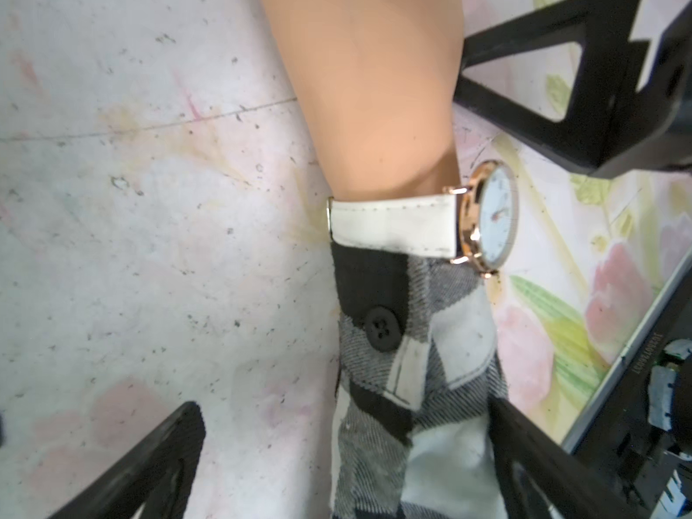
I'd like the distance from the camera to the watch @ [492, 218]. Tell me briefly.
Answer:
In camera coordinates, the watch @ [492, 218] has a depth of 87 mm.
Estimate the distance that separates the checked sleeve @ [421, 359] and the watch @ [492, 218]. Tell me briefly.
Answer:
A string stretched from the checked sleeve @ [421, 359] to the watch @ [492, 218] would measure 44 mm.
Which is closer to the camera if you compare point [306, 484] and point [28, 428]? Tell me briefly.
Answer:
Comparing how far point [306, 484] and point [28, 428] are from the camera, the nearer is point [28, 428].
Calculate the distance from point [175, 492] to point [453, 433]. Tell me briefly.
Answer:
The distance of point [175, 492] from point [453, 433] is about 81 mm.
